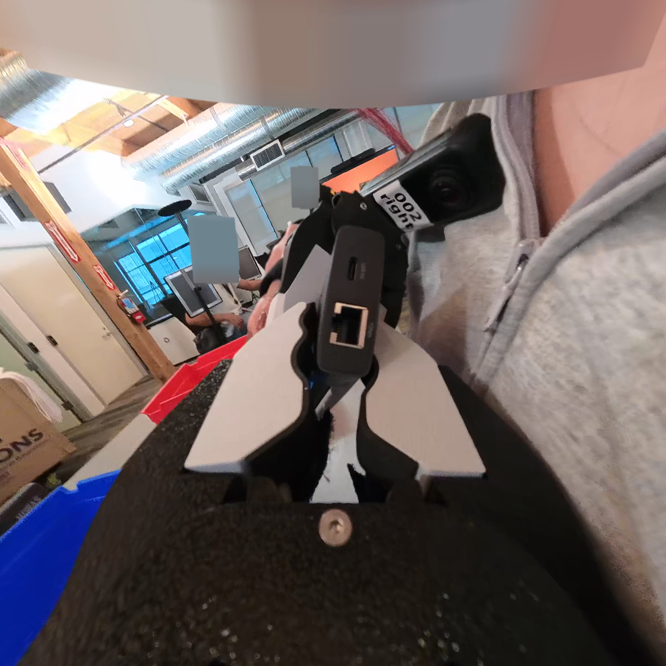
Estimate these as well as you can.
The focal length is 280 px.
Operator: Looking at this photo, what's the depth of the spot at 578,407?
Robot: Looks like 0.07 m.
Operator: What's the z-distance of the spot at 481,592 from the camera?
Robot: Close to 0.04 m.
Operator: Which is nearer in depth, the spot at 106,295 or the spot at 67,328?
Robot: The spot at 106,295, I think.
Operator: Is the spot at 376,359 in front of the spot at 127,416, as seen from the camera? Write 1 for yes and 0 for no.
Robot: 1
